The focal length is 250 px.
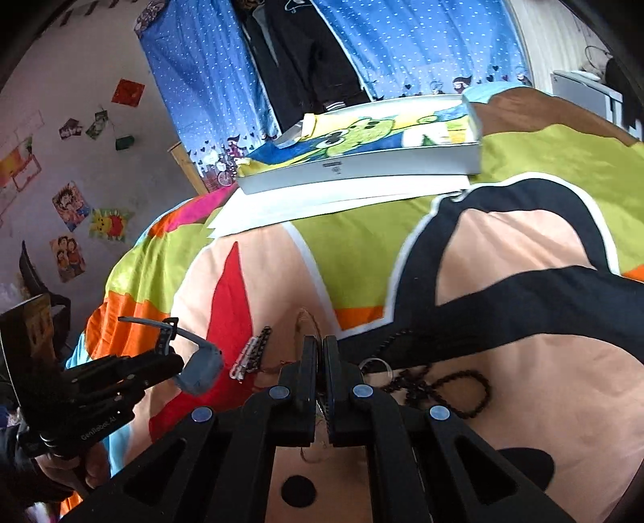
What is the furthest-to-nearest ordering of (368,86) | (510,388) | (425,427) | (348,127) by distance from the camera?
(368,86) → (348,127) → (510,388) → (425,427)

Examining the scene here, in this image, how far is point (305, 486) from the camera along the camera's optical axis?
0.14 m

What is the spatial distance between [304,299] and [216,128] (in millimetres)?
1187

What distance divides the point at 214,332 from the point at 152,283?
0.24m

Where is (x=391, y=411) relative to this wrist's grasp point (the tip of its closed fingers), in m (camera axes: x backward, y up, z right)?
(0.062, -0.005, 0.022)

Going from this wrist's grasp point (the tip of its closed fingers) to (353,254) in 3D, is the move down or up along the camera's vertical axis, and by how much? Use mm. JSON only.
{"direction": "up", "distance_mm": 62}

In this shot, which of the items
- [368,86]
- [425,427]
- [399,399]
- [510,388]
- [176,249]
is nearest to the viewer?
[425,427]

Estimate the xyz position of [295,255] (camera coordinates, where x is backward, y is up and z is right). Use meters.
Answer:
(-0.273, 0.027, -0.025)

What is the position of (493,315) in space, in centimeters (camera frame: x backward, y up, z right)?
(-15.6, -2.7, 13.7)

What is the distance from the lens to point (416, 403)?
169 millimetres

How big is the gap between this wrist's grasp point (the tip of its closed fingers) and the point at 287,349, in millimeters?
139

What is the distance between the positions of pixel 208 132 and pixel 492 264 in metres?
1.35

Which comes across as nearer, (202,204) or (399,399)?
(399,399)

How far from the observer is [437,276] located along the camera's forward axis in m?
0.19

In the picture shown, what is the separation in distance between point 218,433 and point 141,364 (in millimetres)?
145

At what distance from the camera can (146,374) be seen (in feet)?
0.47

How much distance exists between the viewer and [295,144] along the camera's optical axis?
17.27 inches

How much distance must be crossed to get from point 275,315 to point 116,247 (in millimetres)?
2166

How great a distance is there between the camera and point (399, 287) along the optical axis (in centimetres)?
20.4

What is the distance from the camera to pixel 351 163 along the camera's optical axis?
0.25 m

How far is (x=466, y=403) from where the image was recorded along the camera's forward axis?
5.82 inches

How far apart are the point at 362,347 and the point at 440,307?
7.8 centimetres

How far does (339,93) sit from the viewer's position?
819mm

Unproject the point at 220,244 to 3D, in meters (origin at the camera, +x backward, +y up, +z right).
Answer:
(-0.345, 0.053, -0.145)

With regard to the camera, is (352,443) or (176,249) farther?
(176,249)

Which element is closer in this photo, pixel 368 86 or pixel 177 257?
pixel 177 257

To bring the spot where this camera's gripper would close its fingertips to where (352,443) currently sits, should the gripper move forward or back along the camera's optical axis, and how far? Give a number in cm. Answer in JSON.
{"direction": "back", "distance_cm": 6.2}
